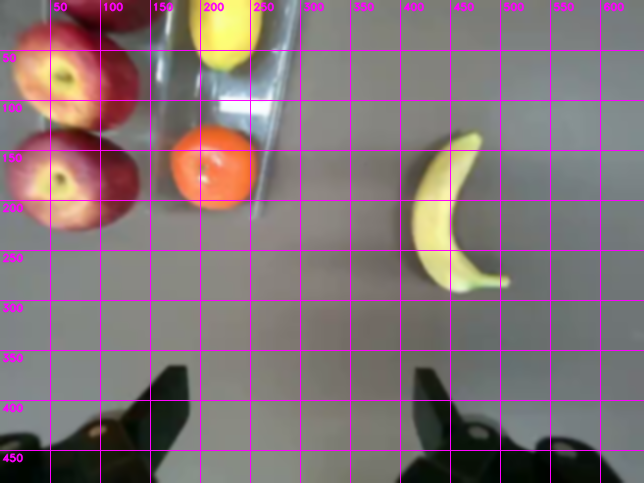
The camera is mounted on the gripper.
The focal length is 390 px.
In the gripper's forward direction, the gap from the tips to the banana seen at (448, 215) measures 25.3 cm.
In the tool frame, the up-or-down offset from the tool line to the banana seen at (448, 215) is 5.1 cm up.
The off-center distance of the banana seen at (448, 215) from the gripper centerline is 13.1 cm right.
